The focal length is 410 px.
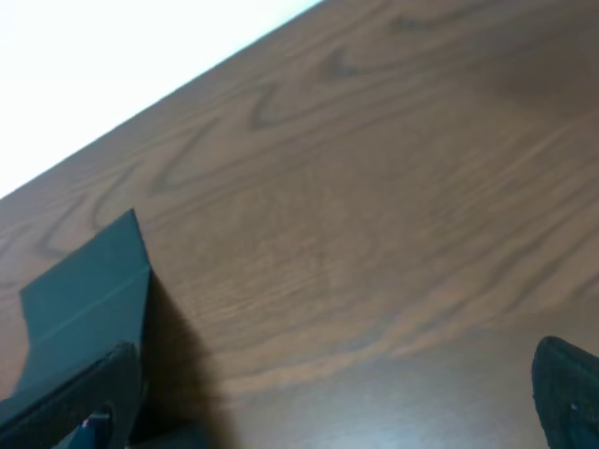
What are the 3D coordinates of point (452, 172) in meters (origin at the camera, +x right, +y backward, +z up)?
(0.126, -0.324, 0.043)

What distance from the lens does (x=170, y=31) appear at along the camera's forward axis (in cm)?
43.0

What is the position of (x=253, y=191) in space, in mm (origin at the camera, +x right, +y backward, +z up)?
(-44, -408, 33)

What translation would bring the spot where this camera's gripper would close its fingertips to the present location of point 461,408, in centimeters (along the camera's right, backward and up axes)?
(11.2, -19.5, -10.2)

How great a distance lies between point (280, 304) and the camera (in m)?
0.372

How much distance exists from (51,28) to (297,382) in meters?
0.416

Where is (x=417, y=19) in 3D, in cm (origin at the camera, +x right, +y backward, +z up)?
(10.9, -36.3, 18.9)

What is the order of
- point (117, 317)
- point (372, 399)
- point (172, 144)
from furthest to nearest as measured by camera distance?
point (172, 144) → point (117, 317) → point (372, 399)

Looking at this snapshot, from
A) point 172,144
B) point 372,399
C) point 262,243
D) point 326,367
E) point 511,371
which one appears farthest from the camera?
point 172,144

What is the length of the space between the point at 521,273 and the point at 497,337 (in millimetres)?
50

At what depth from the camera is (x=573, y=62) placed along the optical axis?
297mm

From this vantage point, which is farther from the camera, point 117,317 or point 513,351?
point 117,317

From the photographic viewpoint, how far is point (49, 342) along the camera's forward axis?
49.3 centimetres

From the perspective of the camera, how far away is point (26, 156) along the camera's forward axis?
55.4 cm

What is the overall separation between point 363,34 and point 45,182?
45.2 centimetres

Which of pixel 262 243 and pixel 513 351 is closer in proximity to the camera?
pixel 513 351

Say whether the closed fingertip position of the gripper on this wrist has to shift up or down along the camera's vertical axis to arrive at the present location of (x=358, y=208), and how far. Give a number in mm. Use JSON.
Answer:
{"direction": "up", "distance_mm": 48}

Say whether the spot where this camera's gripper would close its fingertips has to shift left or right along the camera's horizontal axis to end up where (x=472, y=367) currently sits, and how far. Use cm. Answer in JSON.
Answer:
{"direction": "right", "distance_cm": 12.1}

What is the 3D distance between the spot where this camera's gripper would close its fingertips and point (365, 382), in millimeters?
253

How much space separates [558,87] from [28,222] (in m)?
0.624

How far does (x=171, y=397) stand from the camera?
40.6 cm

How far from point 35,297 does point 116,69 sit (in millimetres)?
296

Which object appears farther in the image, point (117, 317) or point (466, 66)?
point (117, 317)

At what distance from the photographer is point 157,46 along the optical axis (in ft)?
1.448

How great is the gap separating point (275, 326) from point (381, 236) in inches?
4.97

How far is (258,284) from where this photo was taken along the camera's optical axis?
1.265 ft

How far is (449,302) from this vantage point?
0.307 metres
